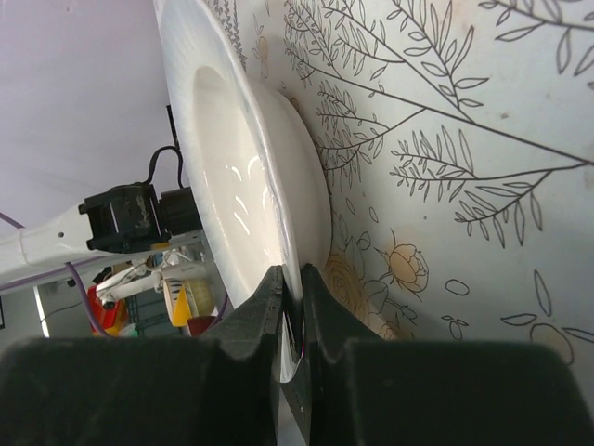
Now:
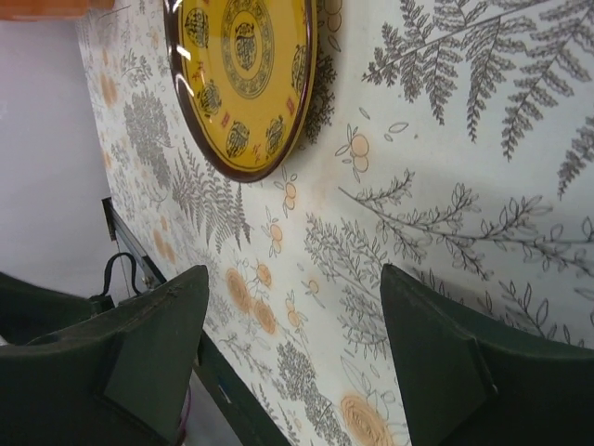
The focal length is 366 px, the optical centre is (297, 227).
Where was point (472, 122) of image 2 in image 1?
out of view
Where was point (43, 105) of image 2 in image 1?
out of view
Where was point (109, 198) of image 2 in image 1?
[173, 104]
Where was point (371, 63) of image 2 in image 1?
out of view
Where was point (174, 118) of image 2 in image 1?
out of view
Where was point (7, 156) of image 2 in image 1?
[78, 51]
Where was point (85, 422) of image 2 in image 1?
on the gripper
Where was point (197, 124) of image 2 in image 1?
out of view
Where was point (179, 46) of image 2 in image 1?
out of view
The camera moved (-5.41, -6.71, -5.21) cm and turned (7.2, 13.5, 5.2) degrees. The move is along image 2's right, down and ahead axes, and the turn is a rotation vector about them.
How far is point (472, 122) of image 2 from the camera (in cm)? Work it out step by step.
Match in image 1: out of view, so can't triangulate
Depth by eye ~ 11.8 cm
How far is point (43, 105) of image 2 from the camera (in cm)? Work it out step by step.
Match in image 1: out of view, so can't triangulate
Depth by eye ~ 57.3 cm
